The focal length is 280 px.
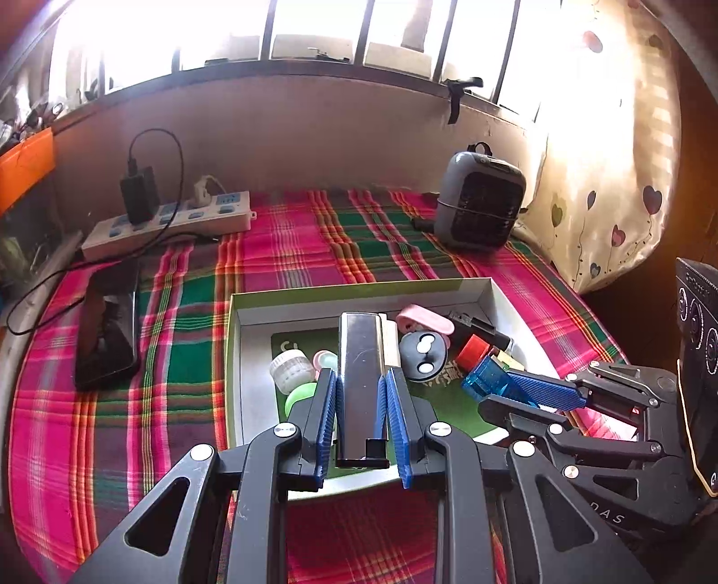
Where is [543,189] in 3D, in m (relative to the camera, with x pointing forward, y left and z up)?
(0.464, -0.401, 0.251)

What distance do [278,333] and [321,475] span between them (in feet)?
0.52

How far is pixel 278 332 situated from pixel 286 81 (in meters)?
0.35

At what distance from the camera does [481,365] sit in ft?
0.49

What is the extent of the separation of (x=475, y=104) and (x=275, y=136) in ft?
1.19

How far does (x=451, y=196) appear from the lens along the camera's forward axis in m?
0.31

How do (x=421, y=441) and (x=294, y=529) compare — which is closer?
(x=421, y=441)

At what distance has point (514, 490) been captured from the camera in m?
0.05

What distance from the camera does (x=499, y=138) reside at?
1.411 ft

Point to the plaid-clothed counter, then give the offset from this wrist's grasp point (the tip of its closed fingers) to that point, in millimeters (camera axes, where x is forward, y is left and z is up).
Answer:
(189,360), offset (52, 131, -7)

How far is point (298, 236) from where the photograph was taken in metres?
0.32

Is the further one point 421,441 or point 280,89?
point 280,89

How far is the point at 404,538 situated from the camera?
0.396 feet

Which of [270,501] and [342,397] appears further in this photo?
[342,397]

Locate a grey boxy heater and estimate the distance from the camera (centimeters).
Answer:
[478, 202], 30.5 centimeters

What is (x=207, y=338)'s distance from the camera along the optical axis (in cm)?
20.0

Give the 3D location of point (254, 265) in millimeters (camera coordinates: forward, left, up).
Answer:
(270, 107, 41)

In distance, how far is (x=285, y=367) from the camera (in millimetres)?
166

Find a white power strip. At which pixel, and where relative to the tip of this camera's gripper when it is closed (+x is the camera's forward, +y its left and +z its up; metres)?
(173, 225), offset (0.141, 0.225, 0.132)

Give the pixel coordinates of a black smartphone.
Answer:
[107, 328]

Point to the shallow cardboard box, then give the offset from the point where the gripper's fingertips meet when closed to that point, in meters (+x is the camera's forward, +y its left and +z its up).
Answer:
(503,299), offset (0.111, -0.140, 0.041)

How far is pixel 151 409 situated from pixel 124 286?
0.14m
